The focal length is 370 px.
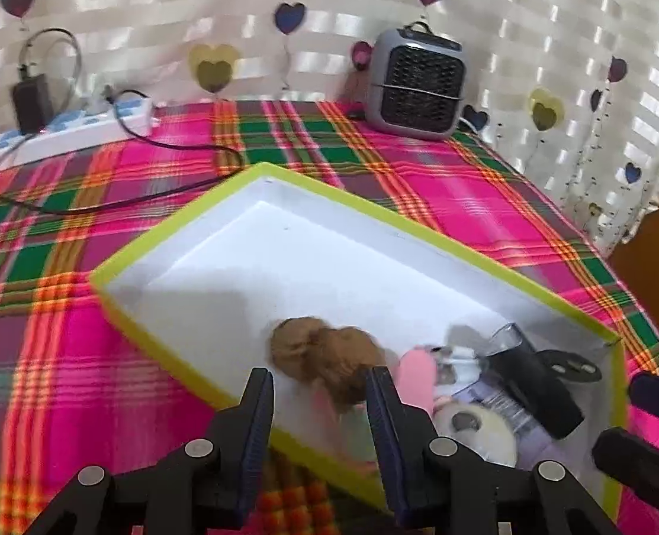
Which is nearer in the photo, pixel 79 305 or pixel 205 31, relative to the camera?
pixel 79 305

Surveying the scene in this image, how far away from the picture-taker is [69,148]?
0.318 m

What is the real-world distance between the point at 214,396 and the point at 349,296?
10.4cm

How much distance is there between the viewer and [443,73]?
0.367m

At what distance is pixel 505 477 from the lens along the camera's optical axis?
2.66 inches

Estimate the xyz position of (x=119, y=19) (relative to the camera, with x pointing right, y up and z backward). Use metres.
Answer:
(-0.252, 0.311, -0.315)

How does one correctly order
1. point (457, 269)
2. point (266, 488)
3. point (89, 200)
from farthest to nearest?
point (89, 200) > point (457, 269) > point (266, 488)

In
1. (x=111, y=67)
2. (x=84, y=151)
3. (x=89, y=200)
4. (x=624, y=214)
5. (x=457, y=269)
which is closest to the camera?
(x=457, y=269)

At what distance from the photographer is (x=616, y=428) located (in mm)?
89

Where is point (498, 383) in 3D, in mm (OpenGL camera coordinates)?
(89, -59, -169)

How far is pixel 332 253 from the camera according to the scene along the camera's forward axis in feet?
0.792

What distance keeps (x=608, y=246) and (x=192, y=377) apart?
0.955m

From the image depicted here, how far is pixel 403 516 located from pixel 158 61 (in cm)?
50.4

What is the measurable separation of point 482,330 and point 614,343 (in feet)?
0.314

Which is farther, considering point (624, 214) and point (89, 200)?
point (624, 214)

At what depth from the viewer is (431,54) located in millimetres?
352

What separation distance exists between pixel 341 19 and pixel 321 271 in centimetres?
37.1

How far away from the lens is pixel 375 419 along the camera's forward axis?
0.097 m

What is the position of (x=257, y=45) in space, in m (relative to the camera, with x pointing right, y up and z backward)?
(-0.090, 0.288, -0.402)

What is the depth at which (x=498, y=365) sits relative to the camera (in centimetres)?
16.3

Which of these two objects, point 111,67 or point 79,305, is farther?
point 111,67

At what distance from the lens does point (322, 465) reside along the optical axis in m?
0.123

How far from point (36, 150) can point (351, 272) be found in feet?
1.243
